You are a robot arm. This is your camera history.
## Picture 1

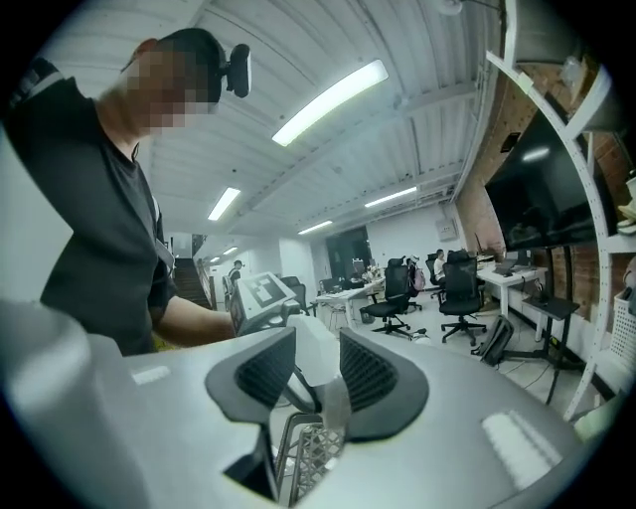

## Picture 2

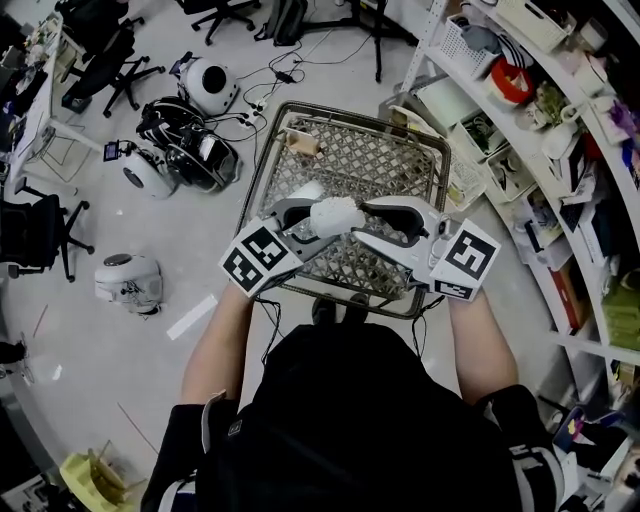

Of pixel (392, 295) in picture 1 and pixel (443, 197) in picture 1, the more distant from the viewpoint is pixel (443, 197) in picture 1.
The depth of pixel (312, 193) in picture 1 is 3.1 metres.
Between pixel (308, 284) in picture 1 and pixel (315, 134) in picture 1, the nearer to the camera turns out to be pixel (315, 134) in picture 1.
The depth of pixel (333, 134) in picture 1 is 1.7 metres.
